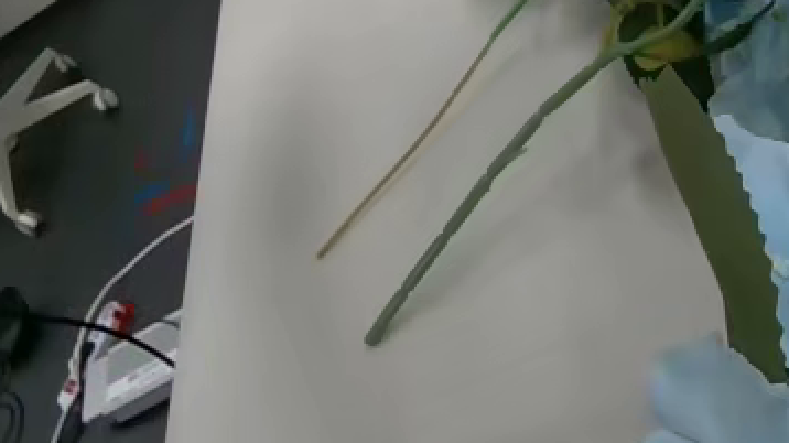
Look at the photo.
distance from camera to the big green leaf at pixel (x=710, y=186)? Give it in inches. 7.0 in
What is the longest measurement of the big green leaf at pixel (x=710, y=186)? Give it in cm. 6.8 cm
